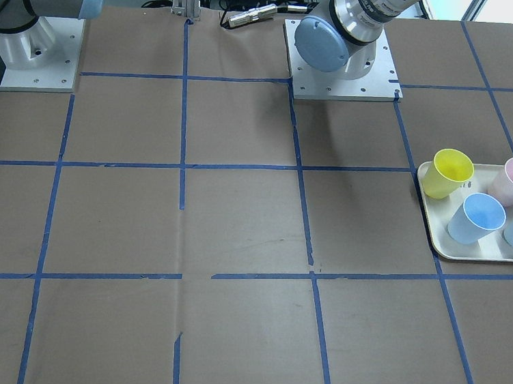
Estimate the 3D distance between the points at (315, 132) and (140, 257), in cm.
46.5
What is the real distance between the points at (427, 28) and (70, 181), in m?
0.959
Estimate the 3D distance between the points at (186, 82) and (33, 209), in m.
0.438
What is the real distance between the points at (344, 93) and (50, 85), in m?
0.658
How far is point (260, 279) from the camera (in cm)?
85.9
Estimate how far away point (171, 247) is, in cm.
87.4
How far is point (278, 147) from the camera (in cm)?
100.1
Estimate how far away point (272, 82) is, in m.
1.092
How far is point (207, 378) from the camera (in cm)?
76.6
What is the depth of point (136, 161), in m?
0.969
